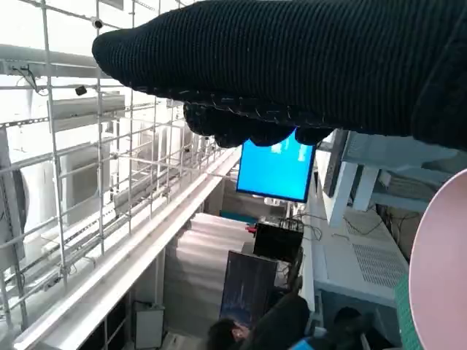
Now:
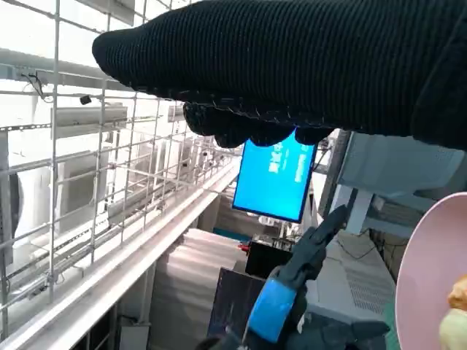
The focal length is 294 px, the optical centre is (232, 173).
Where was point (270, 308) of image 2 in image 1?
moved
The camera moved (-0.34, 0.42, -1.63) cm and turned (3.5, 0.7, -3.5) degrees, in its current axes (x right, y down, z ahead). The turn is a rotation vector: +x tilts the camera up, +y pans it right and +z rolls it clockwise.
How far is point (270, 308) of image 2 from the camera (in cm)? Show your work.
Match in image 1: it moved, so can't triangulate
Estimated depth ≈ 26.6 cm
